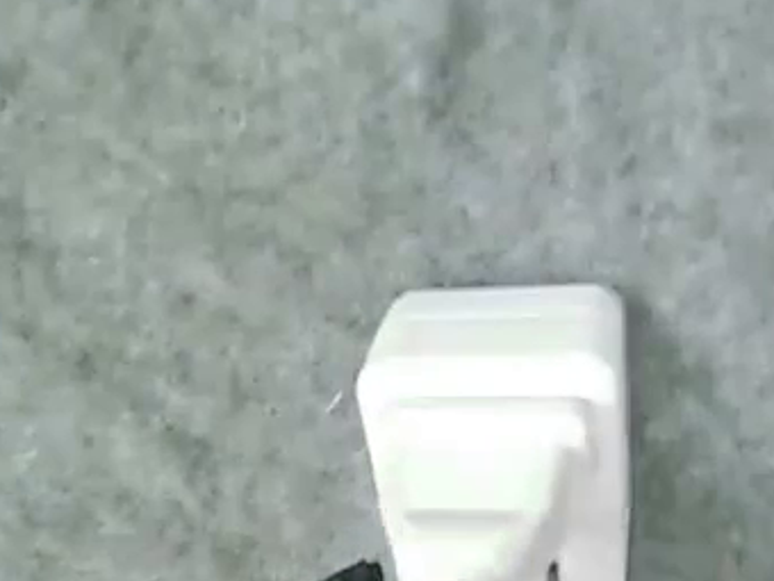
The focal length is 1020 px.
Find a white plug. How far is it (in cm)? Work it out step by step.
Pixel: (490, 390)
Opposite edges: (381, 515), (626, 501)
Size in the image = √((626 − 381)² + (515 − 501)²) = 245 px
Actual size ≈ 2.9 cm
Depth = focal length × actual size ÷ size in the image = 1020 × 2.9 ÷ 245 = 12.1 cm
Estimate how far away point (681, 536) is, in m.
0.14
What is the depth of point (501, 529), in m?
0.11
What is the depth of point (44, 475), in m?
0.16
